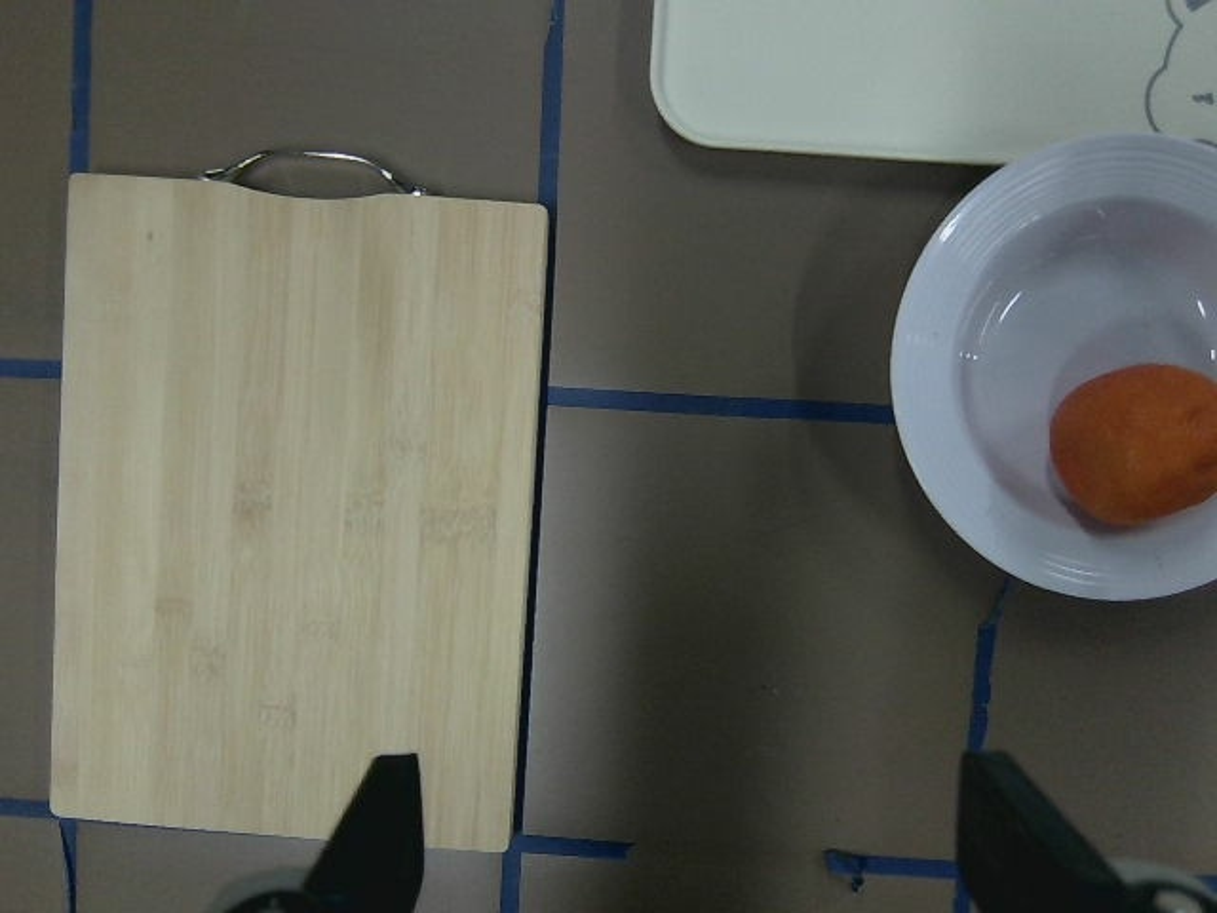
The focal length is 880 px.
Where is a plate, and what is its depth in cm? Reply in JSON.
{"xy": [1071, 271], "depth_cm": 44.5}
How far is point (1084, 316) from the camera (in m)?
0.45
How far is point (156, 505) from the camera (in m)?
0.44
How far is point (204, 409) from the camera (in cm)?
43.8
